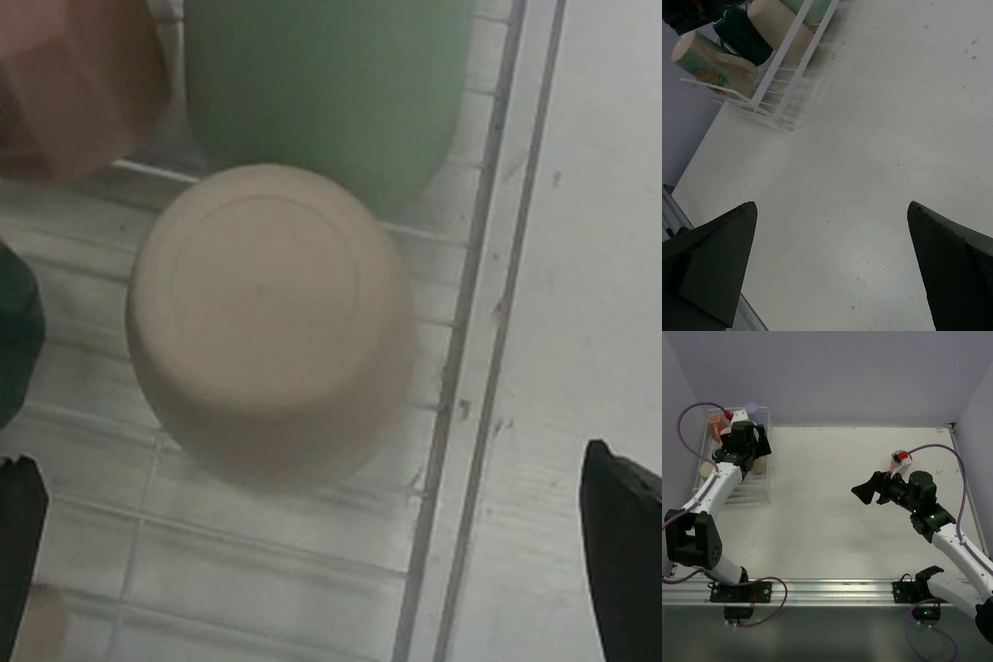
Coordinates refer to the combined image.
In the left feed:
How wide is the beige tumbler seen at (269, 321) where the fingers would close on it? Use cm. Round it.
6 centimeters.
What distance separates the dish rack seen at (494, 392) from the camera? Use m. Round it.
0.34 meters.
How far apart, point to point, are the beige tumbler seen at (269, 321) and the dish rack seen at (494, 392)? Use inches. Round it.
7 inches.
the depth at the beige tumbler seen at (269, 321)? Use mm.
185 millimeters.
